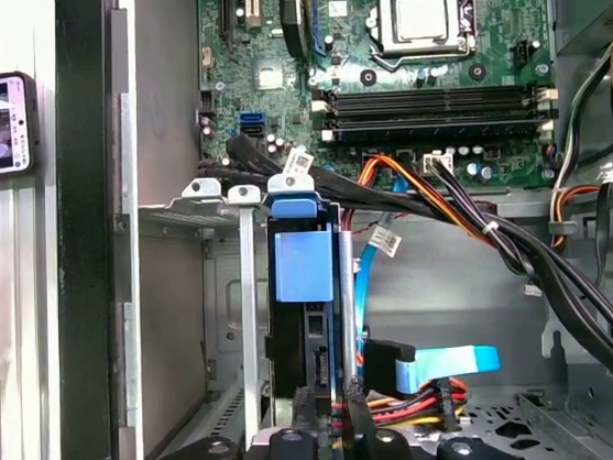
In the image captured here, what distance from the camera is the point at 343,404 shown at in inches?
6.01

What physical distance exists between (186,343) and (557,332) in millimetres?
220

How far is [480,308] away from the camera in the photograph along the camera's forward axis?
12.22 inches

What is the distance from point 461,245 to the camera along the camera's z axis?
313 millimetres

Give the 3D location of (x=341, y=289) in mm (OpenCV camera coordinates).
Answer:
(14, 24, 172)

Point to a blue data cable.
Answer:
(448, 361)

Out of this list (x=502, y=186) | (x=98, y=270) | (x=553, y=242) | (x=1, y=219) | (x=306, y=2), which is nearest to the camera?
(x=98, y=270)

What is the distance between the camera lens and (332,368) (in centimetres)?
16.7

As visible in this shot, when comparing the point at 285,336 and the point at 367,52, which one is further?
the point at 367,52

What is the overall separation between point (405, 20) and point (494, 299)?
0.673 ft

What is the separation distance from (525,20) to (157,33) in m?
0.24

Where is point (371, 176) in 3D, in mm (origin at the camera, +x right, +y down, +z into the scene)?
(39, -32, 267)

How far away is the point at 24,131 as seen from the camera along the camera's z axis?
12.69 inches

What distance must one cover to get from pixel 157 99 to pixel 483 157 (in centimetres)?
20.9

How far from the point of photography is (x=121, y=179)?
157mm

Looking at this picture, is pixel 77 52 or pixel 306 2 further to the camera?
pixel 306 2

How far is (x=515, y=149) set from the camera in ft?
0.97

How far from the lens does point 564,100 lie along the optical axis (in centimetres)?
30.3
